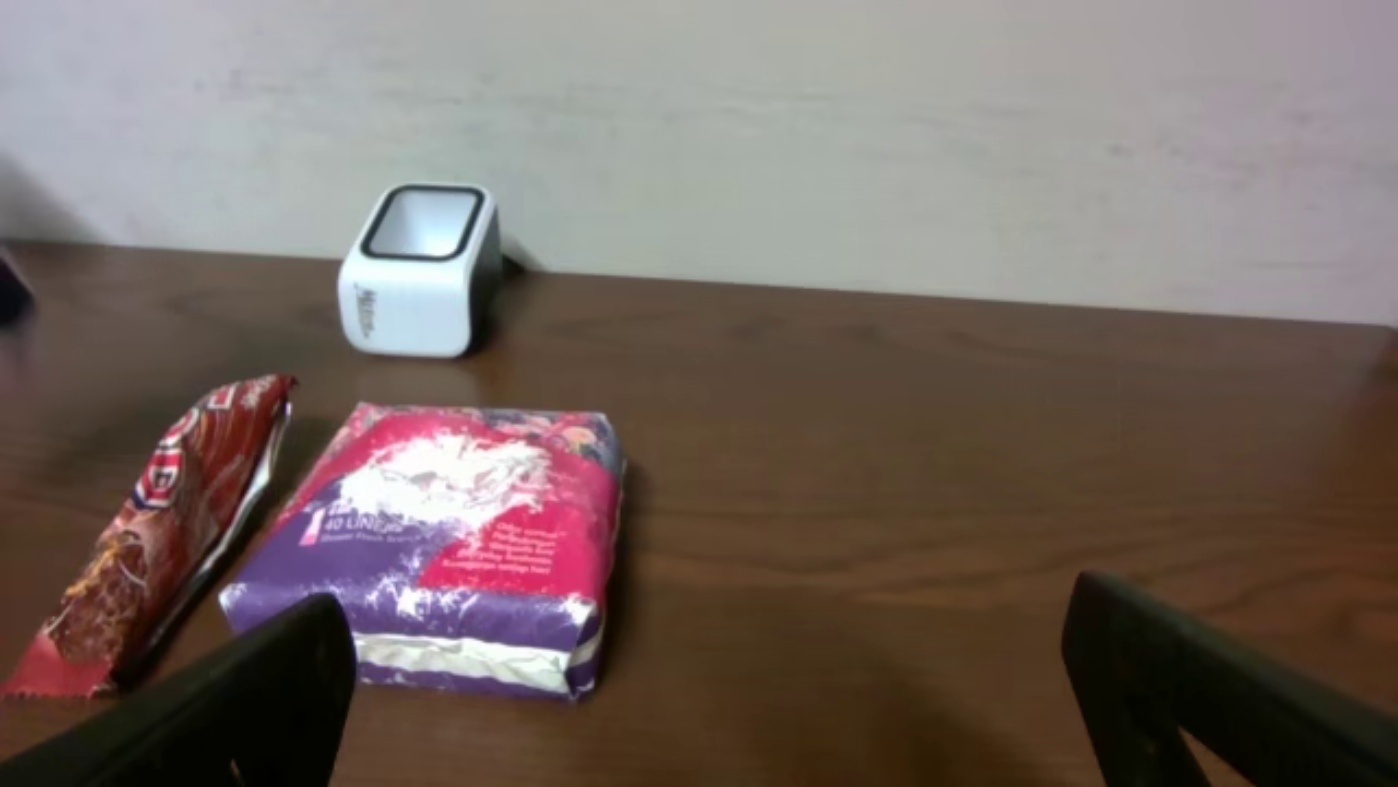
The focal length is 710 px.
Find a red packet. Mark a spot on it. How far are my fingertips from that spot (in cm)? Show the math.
Where the fingertips would meet: at (691, 651), depth ≈ 9.5 cm
Red packet: at (167, 536), depth ≈ 27.9 cm
Ahead = object depth − fingertip depth = 27.9 − 9.5 = 18.4 cm
Right of the fingertips ≈ -20.9 cm
Down from the fingertips ≈ 2.3 cm
Total distance = √(ahead² + right² + down²) = √(18.4² + (-20.9)² + 2.3²) = 27.9 cm
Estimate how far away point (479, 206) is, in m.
0.483
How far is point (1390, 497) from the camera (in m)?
0.387
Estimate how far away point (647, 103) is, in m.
0.519
